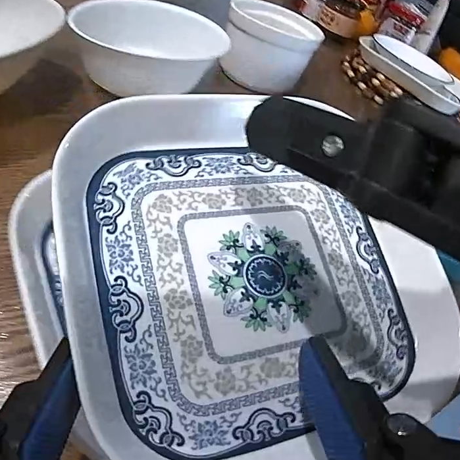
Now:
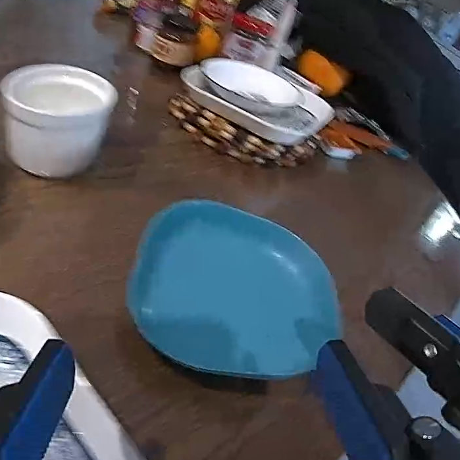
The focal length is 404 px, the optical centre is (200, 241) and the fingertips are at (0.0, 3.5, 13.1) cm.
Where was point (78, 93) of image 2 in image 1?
[286, 27]
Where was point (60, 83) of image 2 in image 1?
[267, 15]
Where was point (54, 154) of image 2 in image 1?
[267, 69]
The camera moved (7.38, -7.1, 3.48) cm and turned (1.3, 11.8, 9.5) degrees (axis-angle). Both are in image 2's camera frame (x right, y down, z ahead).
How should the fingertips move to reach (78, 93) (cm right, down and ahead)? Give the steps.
Match in image 1: (286, 27)
Lens distortion: too large to triangulate
Depth ≈ 30.4 cm
Right of the camera ≈ -9.9 cm
Down from the camera ≈ -12.1 cm
Offset = (right, down, depth) - fingertips = (-9.9, -12.1, 30.4) - (0.0, 3.5, 13.1) = (-9.9, -15.6, 17.3) cm
If I closed now, would that point be between the fingertips? no
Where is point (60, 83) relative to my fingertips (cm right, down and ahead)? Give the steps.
Match in image 1: (267, 15)
Lens distortion: too large to triangulate
Depth ≈ 29.9 cm
Right of the camera ≈ -11.4 cm
Down from the camera ≈ -13.0 cm
Offset = (right, down, depth) - fingertips = (-11.4, -13.0, 29.9) - (0.0, 3.5, 13.1) = (-11.4, -16.5, 16.8) cm
If I closed now, would that point be between the fingertips? no
